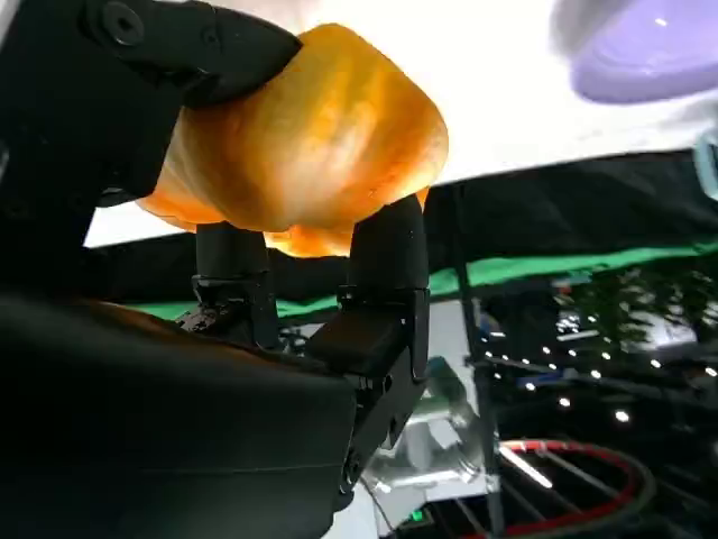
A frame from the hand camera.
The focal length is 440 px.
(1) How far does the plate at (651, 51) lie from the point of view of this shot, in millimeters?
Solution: 254
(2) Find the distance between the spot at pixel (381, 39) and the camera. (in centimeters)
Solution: 21.7
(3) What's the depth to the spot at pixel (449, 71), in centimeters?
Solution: 26.0
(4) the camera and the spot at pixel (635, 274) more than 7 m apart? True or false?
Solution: False.
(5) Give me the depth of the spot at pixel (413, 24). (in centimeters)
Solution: 20.9
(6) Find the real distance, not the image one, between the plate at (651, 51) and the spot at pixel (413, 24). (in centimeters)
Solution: 15.2
